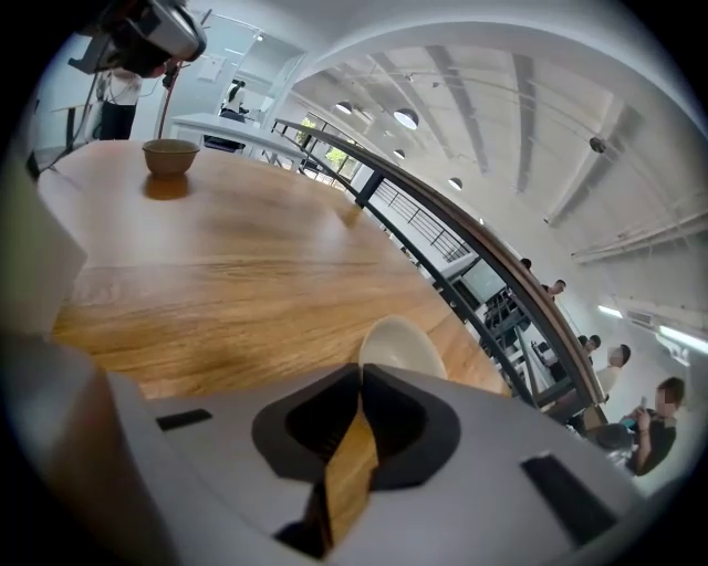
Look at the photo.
The surface at (306,297) lies at roughly 19.3 cm from the camera.
As the crow flies, the surface at (230,157) to the surface at (387,144) is 738.5 cm.
The distance from the surface at (425,160) to the surface at (306,297) is 765.0 cm.
Measured from the camera, the surface at (290,315) is 16.4 cm away.
